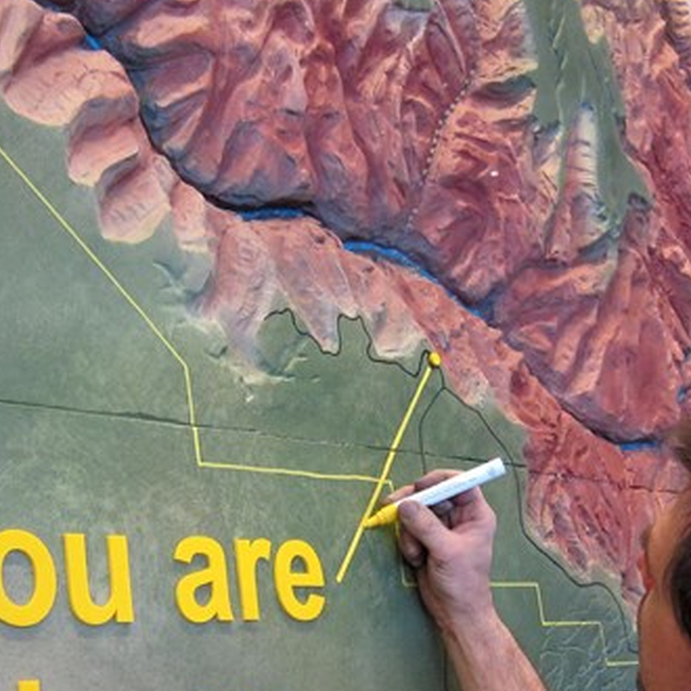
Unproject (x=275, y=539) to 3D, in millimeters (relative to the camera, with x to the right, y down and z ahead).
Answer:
(-56, 153, 1144)

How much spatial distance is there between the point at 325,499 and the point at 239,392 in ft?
0.41

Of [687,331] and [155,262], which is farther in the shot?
[687,331]

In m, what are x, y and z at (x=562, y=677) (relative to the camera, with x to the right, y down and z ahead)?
(0.22, 0.34, 1.44)

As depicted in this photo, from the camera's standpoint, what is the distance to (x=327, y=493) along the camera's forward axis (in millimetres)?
1212

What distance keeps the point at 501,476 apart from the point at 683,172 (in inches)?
26.3

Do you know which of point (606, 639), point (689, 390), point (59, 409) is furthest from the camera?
point (689, 390)

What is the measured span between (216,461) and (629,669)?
66 centimetres

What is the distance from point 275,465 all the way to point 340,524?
0.29 ft

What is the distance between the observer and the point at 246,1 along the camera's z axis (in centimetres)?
124

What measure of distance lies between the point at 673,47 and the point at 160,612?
1239mm

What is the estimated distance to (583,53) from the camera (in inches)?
67.9

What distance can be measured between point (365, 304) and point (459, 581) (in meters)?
0.26

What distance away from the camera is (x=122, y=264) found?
3.59 feet

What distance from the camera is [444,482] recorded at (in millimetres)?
1259

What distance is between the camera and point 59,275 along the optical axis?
105 cm

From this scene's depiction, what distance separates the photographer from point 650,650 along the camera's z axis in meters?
1.09

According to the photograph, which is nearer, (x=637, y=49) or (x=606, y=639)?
(x=606, y=639)

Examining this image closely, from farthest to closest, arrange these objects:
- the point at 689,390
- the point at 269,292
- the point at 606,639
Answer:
the point at 689,390 > the point at 606,639 > the point at 269,292

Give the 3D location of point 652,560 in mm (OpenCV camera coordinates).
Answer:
(240, 167, 1108)

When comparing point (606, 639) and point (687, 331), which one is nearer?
point (606, 639)

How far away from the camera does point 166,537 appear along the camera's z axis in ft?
3.47

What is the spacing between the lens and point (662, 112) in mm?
1885
